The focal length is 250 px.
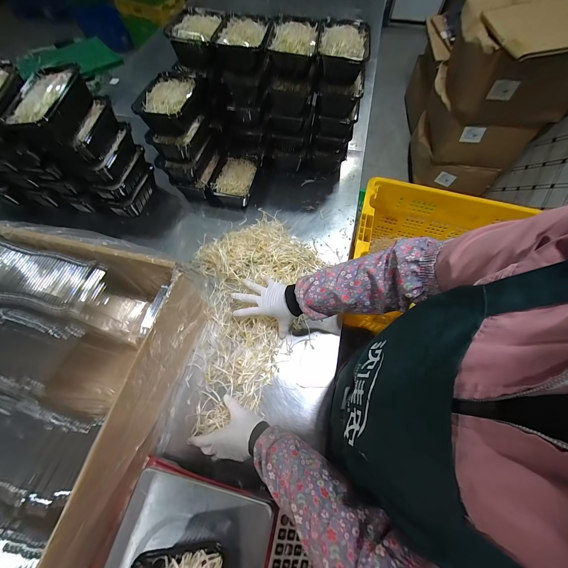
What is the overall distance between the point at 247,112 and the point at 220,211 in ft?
0.921

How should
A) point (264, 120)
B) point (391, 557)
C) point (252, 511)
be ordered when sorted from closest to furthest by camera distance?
point (391, 557) < point (252, 511) < point (264, 120)

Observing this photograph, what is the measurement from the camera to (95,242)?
1.619 feet

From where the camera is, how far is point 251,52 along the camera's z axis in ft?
1.912

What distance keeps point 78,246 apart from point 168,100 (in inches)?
15.28

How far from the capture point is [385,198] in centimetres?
78.7

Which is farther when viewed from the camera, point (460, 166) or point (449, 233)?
point (460, 166)

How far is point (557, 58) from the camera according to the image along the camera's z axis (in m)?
0.991

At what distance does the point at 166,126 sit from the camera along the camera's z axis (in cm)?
58.9

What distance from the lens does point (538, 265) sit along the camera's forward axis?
0.218m

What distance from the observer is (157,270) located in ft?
1.588

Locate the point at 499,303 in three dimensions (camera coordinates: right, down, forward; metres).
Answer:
(0.201, 0.018, 0.236)

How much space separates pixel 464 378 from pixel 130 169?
0.848 meters

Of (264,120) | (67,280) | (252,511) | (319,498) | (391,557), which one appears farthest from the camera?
(264,120)

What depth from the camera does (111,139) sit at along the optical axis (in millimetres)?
629

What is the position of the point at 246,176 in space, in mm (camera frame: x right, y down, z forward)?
(-112, -322, 759)

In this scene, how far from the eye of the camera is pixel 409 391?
0.259 meters

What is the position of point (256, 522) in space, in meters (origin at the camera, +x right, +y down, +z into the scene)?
(-0.042, 0.361, 0.383)

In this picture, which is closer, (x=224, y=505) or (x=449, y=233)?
(x=224, y=505)

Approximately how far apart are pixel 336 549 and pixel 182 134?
2.616 ft

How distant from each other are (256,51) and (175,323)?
2.071 ft

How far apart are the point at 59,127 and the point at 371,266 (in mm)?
673

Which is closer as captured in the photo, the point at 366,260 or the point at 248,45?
the point at 366,260
